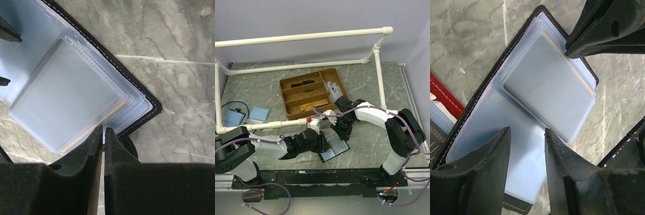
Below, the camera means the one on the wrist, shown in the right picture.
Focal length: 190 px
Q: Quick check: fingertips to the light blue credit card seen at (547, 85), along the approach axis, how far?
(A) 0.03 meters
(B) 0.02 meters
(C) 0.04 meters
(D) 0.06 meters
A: (C)
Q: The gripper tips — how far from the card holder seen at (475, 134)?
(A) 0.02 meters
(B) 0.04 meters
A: (B)
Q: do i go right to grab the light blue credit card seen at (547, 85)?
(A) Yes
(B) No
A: (A)
